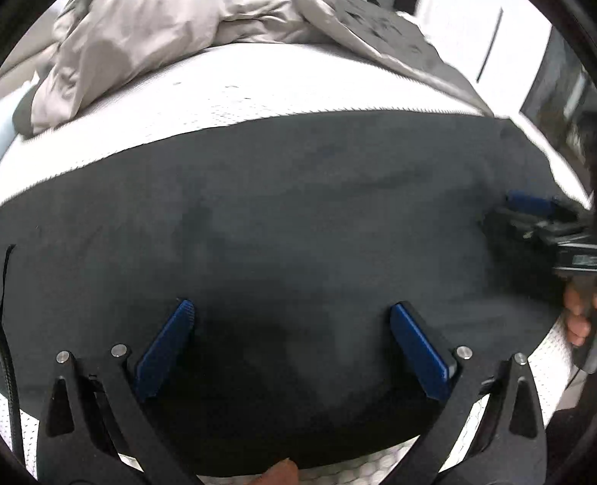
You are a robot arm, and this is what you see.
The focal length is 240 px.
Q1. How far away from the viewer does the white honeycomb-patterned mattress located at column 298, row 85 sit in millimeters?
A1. 312

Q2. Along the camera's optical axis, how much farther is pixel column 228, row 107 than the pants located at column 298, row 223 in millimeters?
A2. 103

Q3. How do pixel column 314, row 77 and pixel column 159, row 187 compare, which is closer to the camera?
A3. pixel column 159, row 187

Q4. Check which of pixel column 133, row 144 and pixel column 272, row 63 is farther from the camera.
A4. pixel column 272, row 63

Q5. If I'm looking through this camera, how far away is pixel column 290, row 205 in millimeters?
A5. 161

